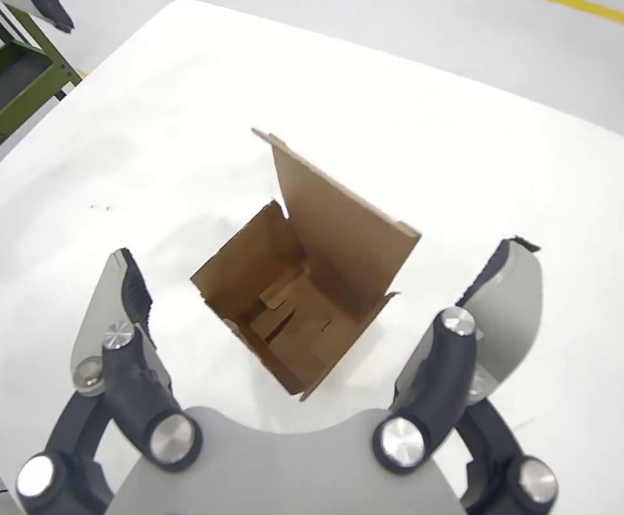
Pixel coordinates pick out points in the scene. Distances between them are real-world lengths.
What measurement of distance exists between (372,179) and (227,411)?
248mm

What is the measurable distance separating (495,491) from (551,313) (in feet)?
0.751

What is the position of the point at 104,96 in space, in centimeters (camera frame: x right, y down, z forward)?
(-29.6, -22.7, 39.4)

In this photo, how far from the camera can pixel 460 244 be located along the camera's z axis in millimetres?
274

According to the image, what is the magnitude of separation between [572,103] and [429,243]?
1.247 m

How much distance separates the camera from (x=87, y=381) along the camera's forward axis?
0.079 metres

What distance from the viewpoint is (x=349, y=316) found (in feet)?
0.835

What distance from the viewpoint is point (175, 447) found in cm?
5.8

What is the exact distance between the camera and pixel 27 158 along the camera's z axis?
37.7 cm

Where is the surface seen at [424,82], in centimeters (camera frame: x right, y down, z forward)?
(12.9, -20.2, 33.6)

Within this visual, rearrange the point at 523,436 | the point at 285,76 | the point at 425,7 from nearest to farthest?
the point at 523,436 < the point at 285,76 < the point at 425,7

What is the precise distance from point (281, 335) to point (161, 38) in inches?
18.77

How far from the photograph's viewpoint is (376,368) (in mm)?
253

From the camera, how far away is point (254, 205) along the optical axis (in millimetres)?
313

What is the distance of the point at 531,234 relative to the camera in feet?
0.879

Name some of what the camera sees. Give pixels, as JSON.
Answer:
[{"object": "carton", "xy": [348, 225]}]

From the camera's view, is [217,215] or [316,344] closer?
[316,344]

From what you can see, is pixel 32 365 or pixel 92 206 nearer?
pixel 32 365
